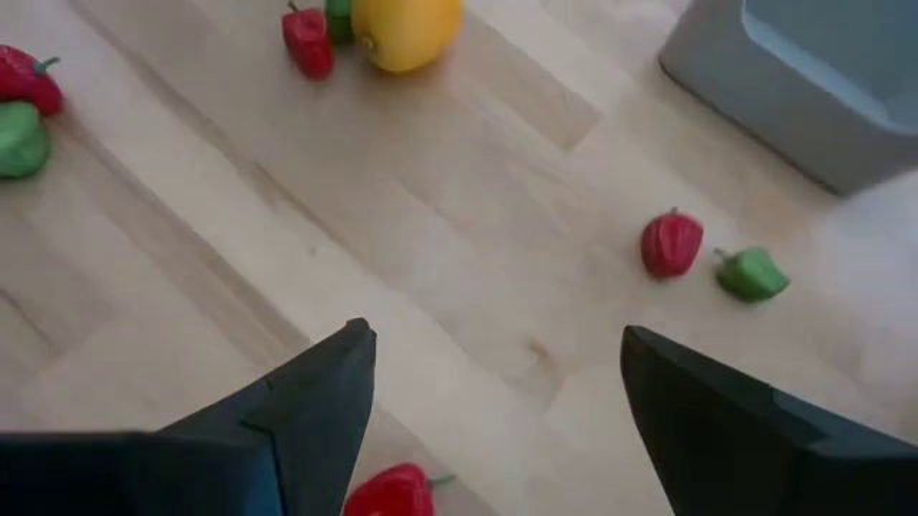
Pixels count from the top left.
If this photo were printed on thin paper and held up to a light, would the yellow lemon-like fruit @ (406, 29) look to the right or left of the green pepper @ (23, 138) when seen from the front? right
For someone opposite the camera, to bring the green pepper @ (23, 138) closer to the yellow lemon-like fruit @ (406, 29), should I say move it to your left or right? left
